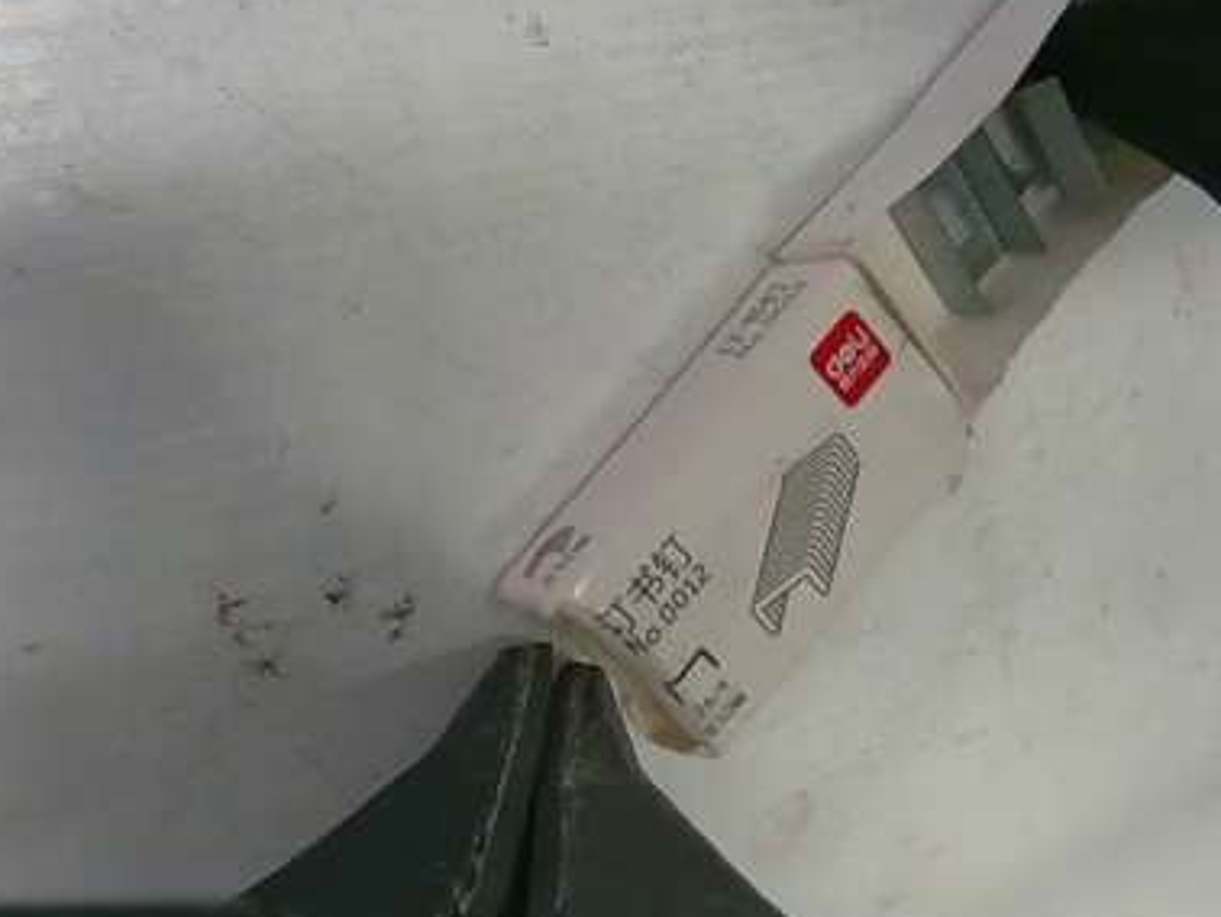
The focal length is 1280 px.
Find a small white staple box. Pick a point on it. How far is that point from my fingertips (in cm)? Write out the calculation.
Where the fingertips would meet: at (551, 687), depth ≈ 14.9 cm
Small white staple box: at (770, 479), depth ≈ 14.4 cm
Ahead = object depth - fingertip depth = 14.4 - 14.9 = -0.5 cm
Right of the fingertips ≈ 2.5 cm
Down from the fingertips ≈ -2.4 cm
Distance = sqrt(ahead^2 + right^2 + down^2) = sqrt((-0.5)^2 + 2.5^2 + (-2.4)^2) = 3.5 cm
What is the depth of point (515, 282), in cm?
14.2
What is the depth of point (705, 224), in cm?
15.1
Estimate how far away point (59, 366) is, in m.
0.12
